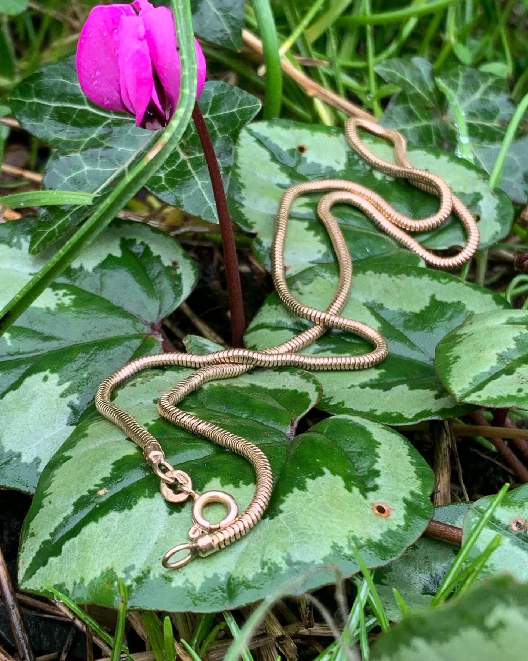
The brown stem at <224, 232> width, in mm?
About 2 mm, judging by the image.

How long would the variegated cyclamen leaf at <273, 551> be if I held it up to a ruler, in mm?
I make the variegated cyclamen leaf at <273, 551> about 58 mm.

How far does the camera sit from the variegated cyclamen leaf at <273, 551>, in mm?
Approximately 121 mm.

